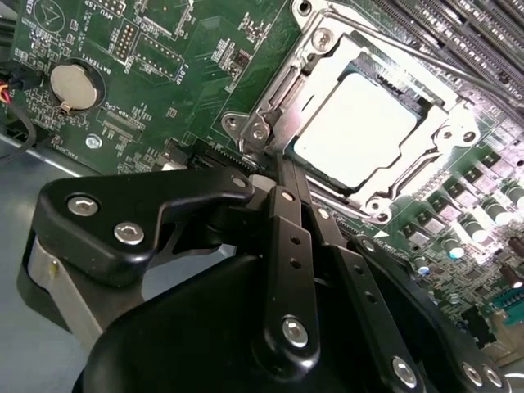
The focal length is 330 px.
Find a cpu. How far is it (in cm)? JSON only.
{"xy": [354, 131], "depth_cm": 14.1}
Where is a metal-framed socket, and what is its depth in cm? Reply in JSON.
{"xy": [445, 135], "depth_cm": 14.3}
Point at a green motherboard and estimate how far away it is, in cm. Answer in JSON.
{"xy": [163, 98], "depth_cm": 14.6}
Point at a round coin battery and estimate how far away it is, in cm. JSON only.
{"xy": [72, 87], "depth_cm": 14.0}
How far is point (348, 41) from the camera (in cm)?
12.4
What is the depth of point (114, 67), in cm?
14.0
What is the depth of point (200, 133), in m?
0.154
